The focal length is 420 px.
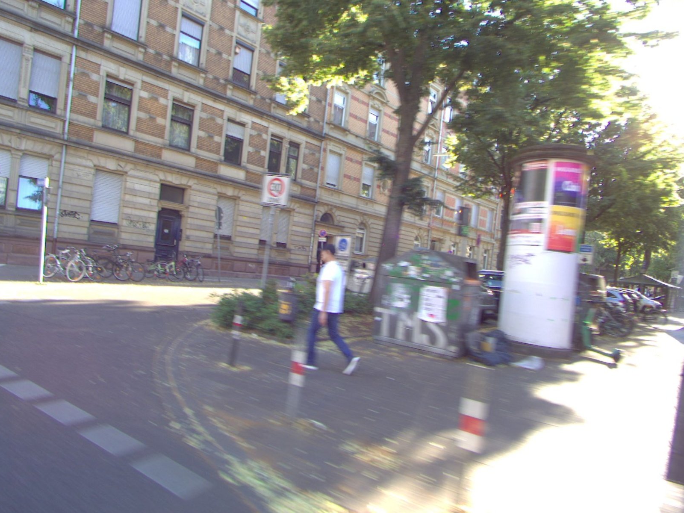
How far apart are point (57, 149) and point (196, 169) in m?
5.59

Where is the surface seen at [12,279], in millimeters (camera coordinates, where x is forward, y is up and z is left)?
(11277, -615, 9080)

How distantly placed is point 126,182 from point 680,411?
61.3 ft

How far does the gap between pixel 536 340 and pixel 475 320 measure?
1602mm

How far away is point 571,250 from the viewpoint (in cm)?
848

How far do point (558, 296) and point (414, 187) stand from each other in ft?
12.5

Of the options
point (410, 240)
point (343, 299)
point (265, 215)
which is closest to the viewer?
point (343, 299)

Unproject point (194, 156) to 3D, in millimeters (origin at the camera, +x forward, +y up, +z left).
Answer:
(19464, 4463, 6857)

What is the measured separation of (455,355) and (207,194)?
1610 cm

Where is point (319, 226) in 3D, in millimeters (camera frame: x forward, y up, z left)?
(25295, 1726, 1354)

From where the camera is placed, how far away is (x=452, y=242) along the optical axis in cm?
3624

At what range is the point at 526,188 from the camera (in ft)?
29.0

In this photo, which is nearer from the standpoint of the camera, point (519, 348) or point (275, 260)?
point (519, 348)

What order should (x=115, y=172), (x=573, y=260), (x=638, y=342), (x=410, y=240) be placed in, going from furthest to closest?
(x=410, y=240) > (x=115, y=172) > (x=638, y=342) > (x=573, y=260)

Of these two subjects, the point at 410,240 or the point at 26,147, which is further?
the point at 410,240

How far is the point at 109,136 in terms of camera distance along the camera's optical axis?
16.9m

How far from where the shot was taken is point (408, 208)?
10.3m

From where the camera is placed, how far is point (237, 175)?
2115cm

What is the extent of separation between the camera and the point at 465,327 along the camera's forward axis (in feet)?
24.4

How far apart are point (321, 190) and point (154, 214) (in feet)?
33.1

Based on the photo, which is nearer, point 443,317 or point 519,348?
point 443,317

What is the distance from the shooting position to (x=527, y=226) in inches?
343

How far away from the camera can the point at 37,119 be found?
15.2m
